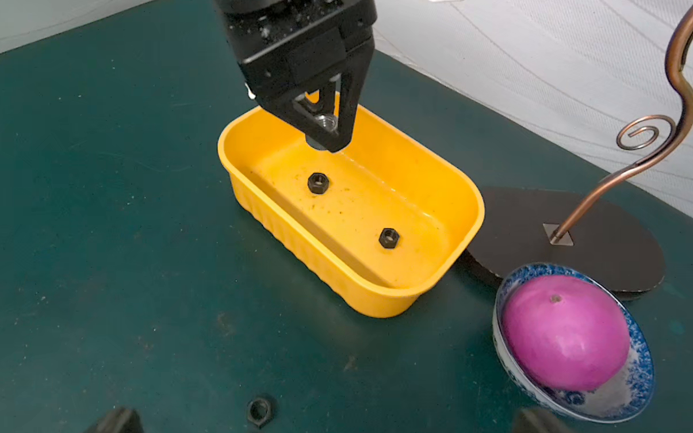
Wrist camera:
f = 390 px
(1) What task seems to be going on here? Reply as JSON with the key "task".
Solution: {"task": "moving nuts into or out of a yellow tray with a gripper"}
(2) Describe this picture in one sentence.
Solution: A black gripper hovers over a yellow tray holding dark hex nuts on a dark green table, with a patterned bowl and a curled copper-coloured stand to the right.
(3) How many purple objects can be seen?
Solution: There is one purple object.
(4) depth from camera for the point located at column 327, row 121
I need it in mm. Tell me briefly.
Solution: Maybe 241 mm.
